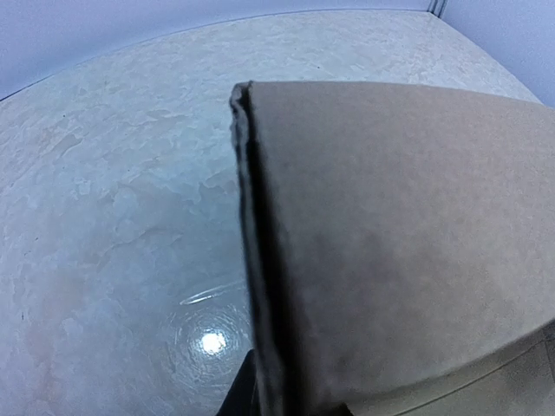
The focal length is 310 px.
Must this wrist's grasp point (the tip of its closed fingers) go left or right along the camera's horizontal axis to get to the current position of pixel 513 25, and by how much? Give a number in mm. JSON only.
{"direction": "right", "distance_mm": 524}

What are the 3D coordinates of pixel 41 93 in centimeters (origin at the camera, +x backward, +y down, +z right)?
(-33.1, -16.9, -34.6)

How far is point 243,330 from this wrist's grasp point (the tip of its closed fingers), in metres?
0.11

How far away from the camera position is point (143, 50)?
0.38 m

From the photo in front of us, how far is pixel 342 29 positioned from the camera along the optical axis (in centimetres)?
45.0

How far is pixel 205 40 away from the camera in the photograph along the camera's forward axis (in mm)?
399

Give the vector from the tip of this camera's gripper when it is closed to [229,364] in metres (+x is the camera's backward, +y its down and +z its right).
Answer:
(-0.091, 0.053, -0.034)

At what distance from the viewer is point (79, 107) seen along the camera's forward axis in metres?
0.31

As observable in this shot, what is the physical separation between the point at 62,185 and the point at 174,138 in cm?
12.6

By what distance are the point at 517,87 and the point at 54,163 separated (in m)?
0.75

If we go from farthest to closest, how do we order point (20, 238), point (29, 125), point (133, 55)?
point (133, 55) → point (29, 125) → point (20, 238)

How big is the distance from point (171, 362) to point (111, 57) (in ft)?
1.39

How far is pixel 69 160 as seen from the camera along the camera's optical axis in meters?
0.27

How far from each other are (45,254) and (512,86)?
741 mm

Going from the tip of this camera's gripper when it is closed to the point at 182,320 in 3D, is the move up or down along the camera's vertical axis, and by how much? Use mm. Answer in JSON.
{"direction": "down", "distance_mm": 28}

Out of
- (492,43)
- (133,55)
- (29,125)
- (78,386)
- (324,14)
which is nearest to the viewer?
(78,386)

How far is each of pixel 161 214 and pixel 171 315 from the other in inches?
3.38

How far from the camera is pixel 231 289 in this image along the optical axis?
21.4 cm

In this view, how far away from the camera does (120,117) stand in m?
0.30

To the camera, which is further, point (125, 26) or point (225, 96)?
point (125, 26)

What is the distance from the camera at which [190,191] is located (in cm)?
25.6

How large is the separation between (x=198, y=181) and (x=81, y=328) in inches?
6.19

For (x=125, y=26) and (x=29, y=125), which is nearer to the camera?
(x=29, y=125)

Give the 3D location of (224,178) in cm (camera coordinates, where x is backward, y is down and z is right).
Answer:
(-26.6, -2.7, -4.8)

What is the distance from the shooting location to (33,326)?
0.18 meters

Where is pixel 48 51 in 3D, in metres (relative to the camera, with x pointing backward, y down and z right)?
(-0.350, -0.254, -0.372)
